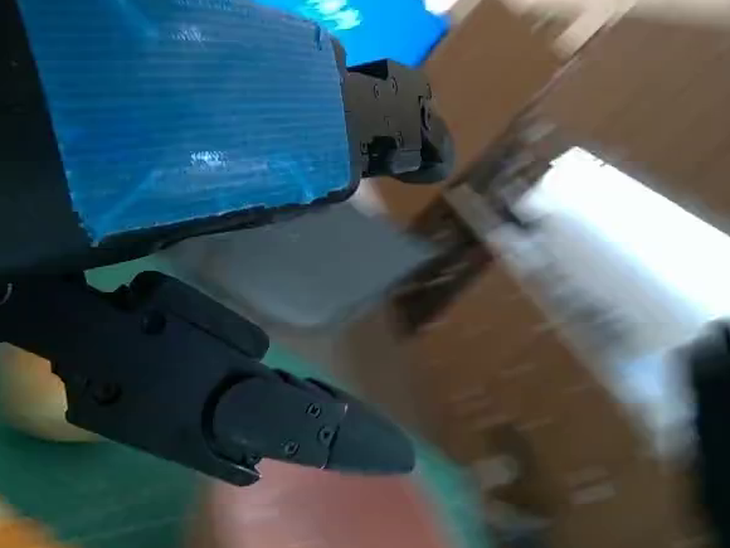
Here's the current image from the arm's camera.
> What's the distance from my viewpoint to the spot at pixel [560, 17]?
360.4 centimeters.
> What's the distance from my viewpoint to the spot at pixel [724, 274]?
205.4 centimeters.
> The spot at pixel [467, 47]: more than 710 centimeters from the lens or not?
No.
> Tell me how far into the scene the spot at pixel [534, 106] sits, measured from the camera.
337.7 centimeters.
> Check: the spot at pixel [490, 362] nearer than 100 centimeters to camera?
No.
